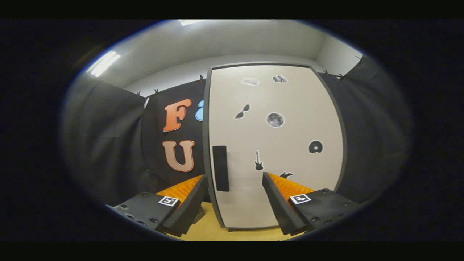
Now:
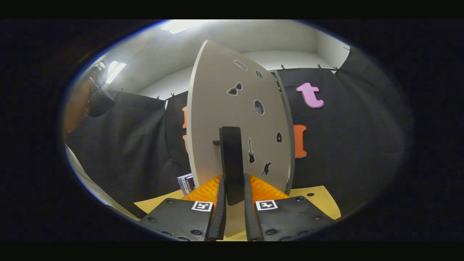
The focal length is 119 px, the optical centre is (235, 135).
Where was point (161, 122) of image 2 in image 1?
[138, 123]
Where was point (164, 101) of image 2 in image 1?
[145, 98]
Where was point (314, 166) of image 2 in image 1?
hidden
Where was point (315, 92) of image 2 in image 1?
hidden
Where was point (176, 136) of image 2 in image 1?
[155, 142]
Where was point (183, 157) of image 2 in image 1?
[163, 168]
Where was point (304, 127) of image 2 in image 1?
hidden
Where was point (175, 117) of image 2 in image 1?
[155, 118]
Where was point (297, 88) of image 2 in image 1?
hidden
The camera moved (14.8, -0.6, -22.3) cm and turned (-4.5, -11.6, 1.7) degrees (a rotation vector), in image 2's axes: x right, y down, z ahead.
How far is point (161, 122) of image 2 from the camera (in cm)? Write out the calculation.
Same point in image 1: (138, 123)
Lens distortion: too large to triangulate
Depth by eye: about 129.1 cm
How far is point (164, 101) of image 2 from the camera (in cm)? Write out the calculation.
Same point in image 1: (145, 98)
Lens distortion: too large to triangulate
Depth by eye: about 137.5 cm
